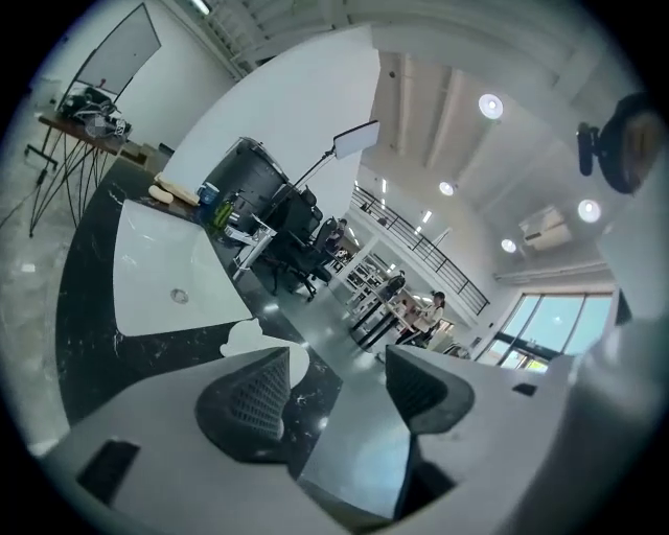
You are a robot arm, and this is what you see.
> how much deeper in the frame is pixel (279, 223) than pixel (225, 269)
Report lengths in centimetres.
127.7
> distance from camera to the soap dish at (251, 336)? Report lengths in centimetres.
27.8
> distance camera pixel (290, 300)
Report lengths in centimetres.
186.5
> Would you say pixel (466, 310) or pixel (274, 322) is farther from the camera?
pixel (466, 310)
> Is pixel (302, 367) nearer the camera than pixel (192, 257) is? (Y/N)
Y
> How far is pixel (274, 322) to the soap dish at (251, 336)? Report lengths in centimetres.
15.4
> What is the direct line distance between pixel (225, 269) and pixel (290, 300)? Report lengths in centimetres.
149.0
